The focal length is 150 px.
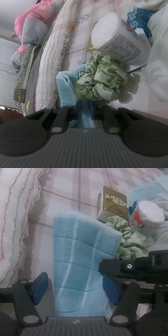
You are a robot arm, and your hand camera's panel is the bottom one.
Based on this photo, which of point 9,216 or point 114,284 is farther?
point 9,216

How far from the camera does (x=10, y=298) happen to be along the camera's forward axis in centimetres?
8.5

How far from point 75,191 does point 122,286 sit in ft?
0.722

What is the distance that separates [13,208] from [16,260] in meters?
0.057

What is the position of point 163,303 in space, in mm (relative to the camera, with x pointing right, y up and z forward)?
(43, -29, 71)

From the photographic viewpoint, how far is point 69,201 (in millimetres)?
249

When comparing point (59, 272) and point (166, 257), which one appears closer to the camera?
point (166, 257)

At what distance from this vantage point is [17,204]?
0.150m

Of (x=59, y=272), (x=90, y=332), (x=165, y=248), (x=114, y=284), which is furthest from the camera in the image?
(x=165, y=248)

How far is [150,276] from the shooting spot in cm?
14.2

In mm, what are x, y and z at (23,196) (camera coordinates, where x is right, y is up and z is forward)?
(-71, 65, 161)

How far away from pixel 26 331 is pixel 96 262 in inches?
4.93

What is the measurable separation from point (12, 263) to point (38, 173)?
153 millimetres

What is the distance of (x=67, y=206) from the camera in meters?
0.241

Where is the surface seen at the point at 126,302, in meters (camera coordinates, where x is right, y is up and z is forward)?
(0.023, -0.028, 0.078)

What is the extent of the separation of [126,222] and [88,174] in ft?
0.555

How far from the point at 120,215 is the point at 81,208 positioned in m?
0.069

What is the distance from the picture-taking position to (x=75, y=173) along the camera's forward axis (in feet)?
0.989

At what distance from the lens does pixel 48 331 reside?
5.4 cm

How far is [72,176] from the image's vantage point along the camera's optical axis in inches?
11.47

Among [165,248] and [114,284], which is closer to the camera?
[114,284]

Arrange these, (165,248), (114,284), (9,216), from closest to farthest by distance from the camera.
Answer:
1. (114,284)
2. (9,216)
3. (165,248)

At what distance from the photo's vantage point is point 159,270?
0.408 ft
